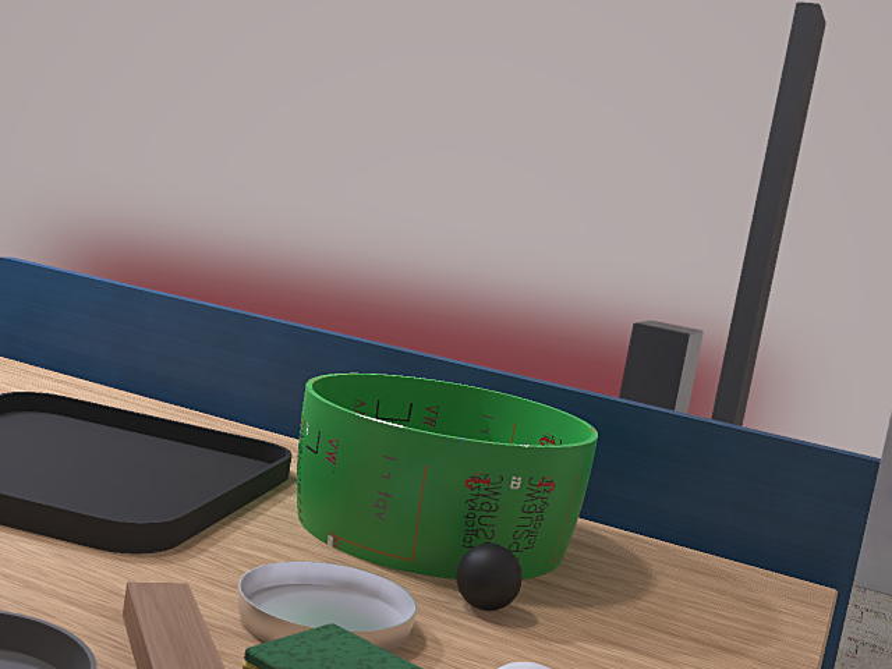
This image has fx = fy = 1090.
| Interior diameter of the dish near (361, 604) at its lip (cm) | 10.3 |
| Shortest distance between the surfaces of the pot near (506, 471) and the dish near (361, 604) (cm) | 6.3 |
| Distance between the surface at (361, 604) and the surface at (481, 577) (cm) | 7.7 |
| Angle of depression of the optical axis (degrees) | 7 |
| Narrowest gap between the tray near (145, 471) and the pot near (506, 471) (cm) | 2.9 |
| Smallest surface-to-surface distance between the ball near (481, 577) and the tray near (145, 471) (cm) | 18.4 |
